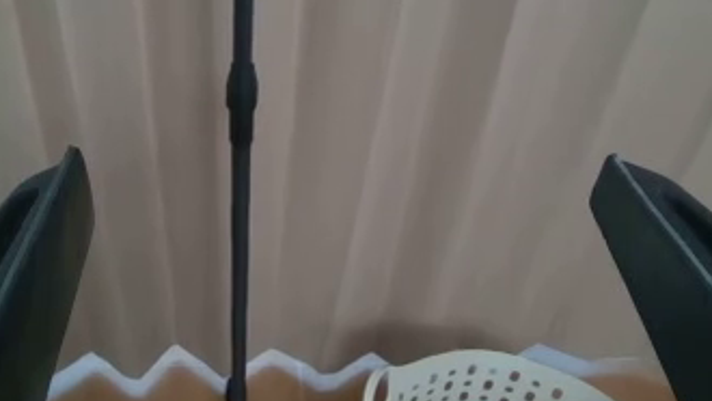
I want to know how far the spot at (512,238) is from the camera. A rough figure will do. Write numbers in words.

One hundred twenty-six centimetres.

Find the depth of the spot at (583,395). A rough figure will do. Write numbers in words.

One hundred sixteen centimetres.

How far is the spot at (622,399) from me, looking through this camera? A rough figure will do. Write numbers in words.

One hundred fifty-three centimetres.

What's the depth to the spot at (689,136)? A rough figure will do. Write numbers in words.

One hundred fifteen centimetres.

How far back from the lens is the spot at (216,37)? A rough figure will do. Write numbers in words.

Eighty-nine centimetres.

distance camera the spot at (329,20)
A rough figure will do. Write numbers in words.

Ninety-three centimetres.

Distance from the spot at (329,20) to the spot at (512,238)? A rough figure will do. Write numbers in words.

Fifty-four centimetres.

